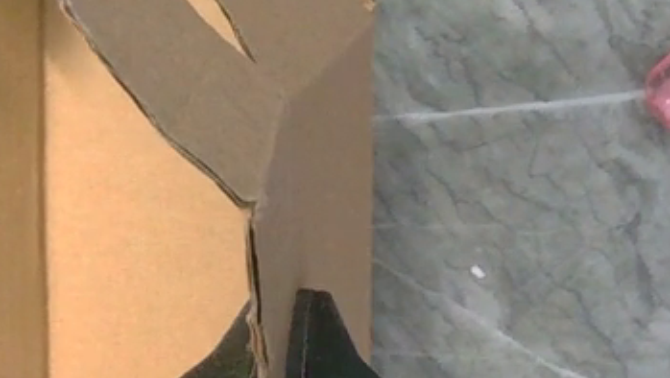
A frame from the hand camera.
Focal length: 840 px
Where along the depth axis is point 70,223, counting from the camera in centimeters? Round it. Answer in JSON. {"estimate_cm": 28}
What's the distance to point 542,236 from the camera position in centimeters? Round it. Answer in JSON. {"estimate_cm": 25}
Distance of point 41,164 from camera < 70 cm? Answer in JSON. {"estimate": true}
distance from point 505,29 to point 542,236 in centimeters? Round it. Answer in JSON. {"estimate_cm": 6}
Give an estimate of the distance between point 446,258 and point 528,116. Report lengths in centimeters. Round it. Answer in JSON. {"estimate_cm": 5}
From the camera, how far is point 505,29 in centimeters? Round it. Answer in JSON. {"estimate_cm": 24}
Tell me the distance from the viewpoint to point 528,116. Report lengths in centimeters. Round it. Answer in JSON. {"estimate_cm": 24}
